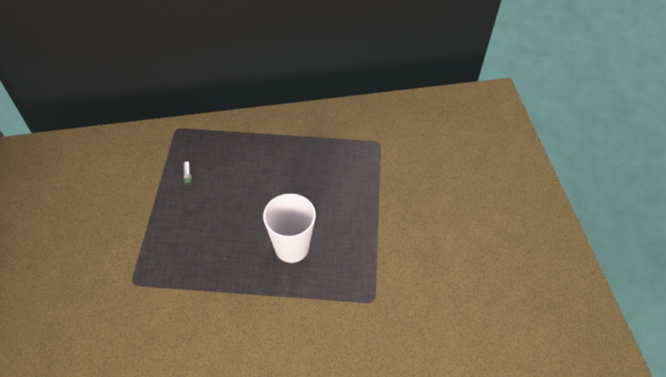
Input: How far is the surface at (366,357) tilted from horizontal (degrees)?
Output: 0 degrees
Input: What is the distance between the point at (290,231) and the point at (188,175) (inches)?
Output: 9 inches
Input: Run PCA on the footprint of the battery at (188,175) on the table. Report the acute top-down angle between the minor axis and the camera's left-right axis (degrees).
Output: 12 degrees
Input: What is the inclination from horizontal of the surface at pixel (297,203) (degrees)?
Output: 83 degrees
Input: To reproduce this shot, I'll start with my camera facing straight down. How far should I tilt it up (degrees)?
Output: 35 degrees
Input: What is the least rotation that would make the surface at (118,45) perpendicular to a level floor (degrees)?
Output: 0 degrees
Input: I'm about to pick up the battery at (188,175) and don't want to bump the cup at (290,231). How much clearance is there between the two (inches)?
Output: 8 inches
